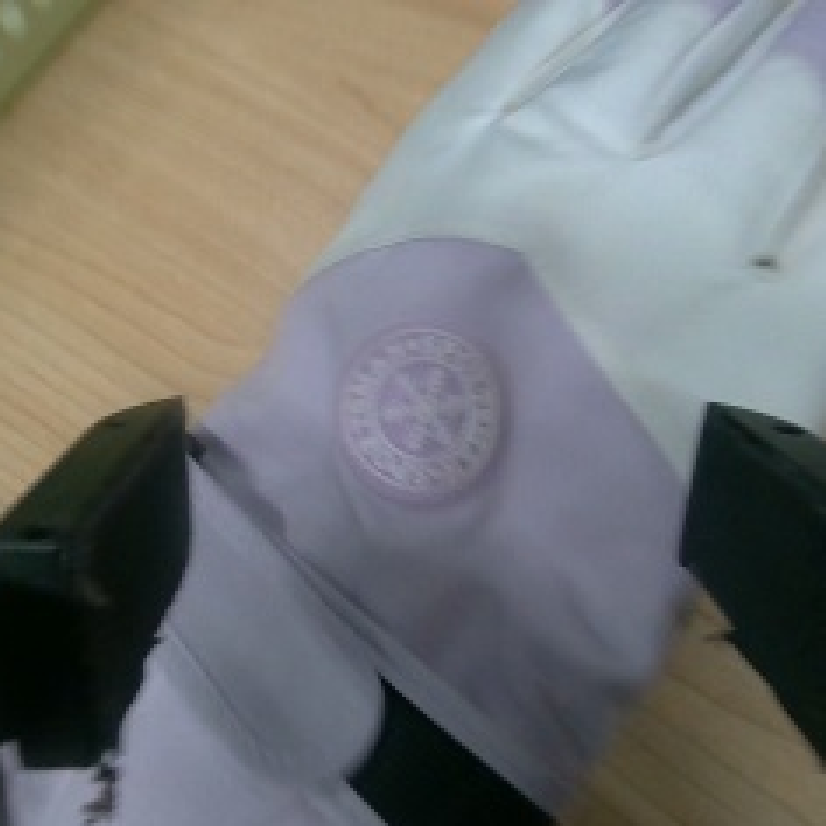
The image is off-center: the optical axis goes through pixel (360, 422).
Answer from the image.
Find the round snowflake badge in the camera frame (x right, y down, z forward) and report its coordinates in cm. (0.9, -0.4, 10.8)
Estimate the offset from the camera to the glove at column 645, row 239 in cm, expressed along x right, y down, z forward. (4.3, -2.8, 11.5)
